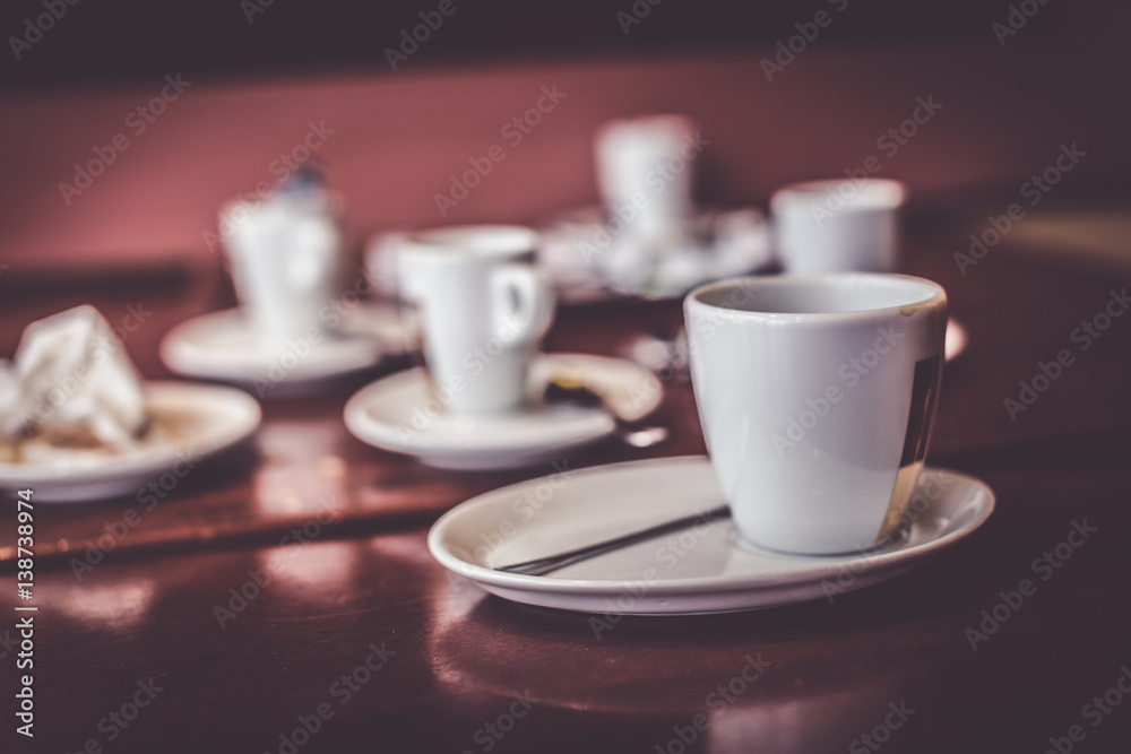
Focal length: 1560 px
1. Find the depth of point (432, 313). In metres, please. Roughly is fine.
0.58 m.
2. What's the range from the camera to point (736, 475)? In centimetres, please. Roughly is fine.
43 cm.
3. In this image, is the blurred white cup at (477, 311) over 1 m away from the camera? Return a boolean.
False
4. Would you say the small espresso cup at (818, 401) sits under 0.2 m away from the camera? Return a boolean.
False
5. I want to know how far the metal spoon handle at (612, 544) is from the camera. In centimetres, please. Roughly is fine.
43 cm.
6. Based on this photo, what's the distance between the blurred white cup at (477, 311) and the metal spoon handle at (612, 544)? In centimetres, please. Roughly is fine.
17 cm.
